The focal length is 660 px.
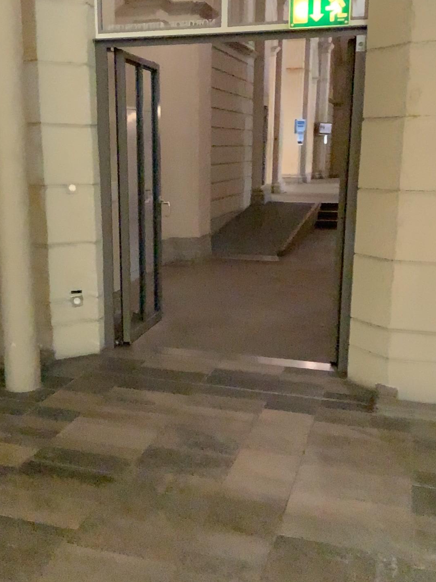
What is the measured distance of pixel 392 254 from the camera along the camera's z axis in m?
3.82

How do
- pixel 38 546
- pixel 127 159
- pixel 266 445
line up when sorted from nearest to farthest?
1. pixel 38 546
2. pixel 266 445
3. pixel 127 159

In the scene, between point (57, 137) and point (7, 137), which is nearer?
point (7, 137)

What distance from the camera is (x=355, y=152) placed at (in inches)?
159

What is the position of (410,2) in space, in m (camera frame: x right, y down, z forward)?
(1.02, -1.53, 3.51)

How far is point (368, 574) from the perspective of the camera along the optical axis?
7.63 feet

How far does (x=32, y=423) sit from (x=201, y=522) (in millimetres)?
1315

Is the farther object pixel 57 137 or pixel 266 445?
pixel 57 137

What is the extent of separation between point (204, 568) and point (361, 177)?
252 centimetres

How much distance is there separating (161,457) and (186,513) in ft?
1.68

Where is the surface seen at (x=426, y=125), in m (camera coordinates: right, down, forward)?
(1.14, -0.90, 3.62)

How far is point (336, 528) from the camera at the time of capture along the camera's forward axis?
260 centimetres

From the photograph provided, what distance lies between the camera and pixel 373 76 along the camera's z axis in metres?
3.80

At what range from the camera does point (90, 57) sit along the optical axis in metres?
4.31

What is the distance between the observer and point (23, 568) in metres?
2.31

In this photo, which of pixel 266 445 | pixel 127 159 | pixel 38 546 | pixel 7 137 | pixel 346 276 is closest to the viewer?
pixel 38 546

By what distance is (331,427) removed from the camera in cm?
356

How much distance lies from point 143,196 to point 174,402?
176cm

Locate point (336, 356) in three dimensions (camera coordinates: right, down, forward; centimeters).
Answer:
(79, 43, 439)

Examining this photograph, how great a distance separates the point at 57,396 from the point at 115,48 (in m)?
2.38

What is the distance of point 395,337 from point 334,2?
2.07m

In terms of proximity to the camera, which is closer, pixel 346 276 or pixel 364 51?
pixel 364 51

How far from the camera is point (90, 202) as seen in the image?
4.44m
